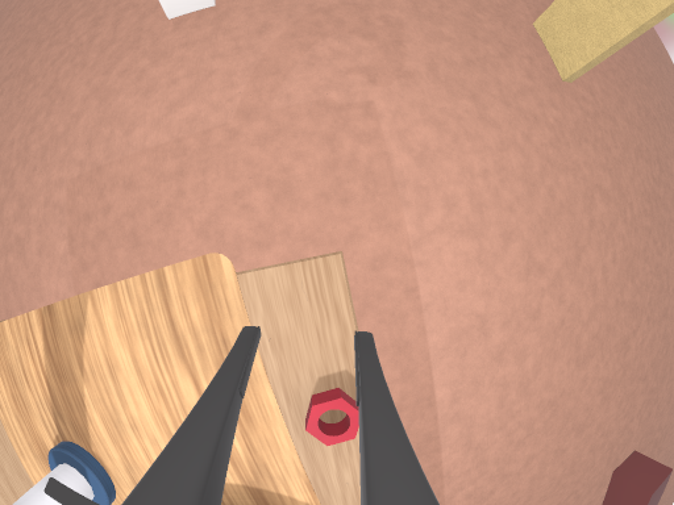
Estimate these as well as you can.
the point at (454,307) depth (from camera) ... 36.7 inches
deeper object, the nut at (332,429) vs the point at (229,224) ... The point at (229,224)
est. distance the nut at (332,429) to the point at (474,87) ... 48.5 inches
